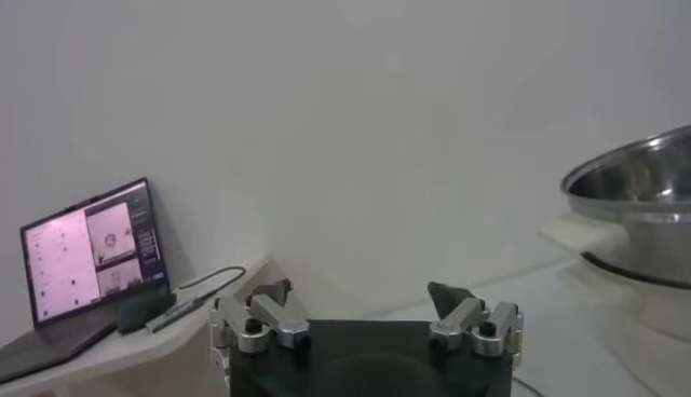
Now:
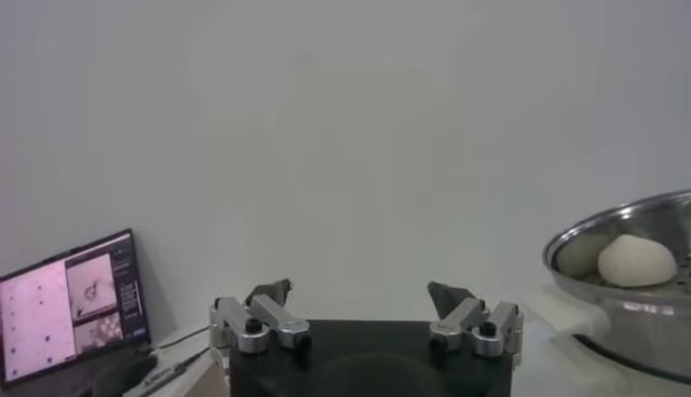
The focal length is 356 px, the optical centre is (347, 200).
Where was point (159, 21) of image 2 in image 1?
out of view
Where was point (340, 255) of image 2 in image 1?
[353, 201]
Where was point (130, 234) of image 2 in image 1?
[145, 183]
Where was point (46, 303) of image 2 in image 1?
[70, 250]
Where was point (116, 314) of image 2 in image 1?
[135, 259]
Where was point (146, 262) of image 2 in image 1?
[162, 210]
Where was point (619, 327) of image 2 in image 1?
[638, 242]
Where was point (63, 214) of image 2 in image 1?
[80, 164]
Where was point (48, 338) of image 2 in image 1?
[73, 282]
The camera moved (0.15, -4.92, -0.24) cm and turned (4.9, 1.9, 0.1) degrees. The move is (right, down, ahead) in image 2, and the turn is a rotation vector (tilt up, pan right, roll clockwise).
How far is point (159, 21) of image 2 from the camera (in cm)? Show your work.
In image 1: out of view, so can't triangulate
Depth by eye ≈ 77.1 cm
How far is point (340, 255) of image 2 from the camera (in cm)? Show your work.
In image 1: (353, 201)
Lens distortion: small
With the camera's turn undone = (353, 201) rotated by (-4.9, -1.9, -0.1) degrees = (341, 232)
Parallax in y = 232 − 255 = -23 px
Pixels from centre = 232 − 200 = 32 px
Depth = (focal length × move down − pixels from centre × move ahead) / parallax = (356 × (-4.92) − 32 × (-0.24)) / (-23) = (-1751.52 − (-7.68)) / (-23) = -1743.84 / (-23) = 75.8 cm
